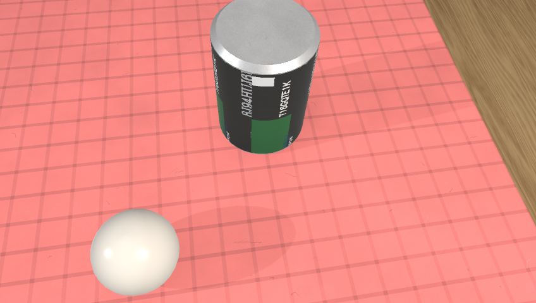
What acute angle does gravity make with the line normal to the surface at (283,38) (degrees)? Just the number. 0
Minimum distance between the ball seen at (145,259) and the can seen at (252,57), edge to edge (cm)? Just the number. 8.7
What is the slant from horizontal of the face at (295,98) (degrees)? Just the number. 90
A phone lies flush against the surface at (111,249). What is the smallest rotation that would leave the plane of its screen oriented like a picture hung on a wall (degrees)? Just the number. 67
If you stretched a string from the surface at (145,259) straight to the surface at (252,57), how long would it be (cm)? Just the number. 14.1
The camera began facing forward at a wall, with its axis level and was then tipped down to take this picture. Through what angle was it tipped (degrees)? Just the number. 60
